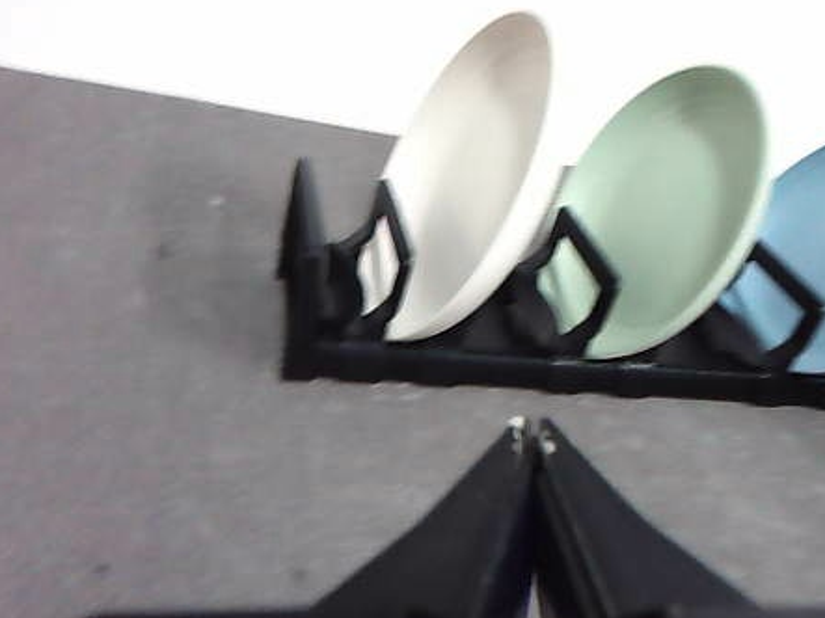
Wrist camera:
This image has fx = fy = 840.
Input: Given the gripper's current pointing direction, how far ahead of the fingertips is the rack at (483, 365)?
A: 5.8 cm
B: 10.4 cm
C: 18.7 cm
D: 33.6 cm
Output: D
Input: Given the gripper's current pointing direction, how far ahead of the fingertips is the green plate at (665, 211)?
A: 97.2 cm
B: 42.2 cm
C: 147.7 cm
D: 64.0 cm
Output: B
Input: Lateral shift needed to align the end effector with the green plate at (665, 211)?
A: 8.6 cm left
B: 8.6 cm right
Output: B
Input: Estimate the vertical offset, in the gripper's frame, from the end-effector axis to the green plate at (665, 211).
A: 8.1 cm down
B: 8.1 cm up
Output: A
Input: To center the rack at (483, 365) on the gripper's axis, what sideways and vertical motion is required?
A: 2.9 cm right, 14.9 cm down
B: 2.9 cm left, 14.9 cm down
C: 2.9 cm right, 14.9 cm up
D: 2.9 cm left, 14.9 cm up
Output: B
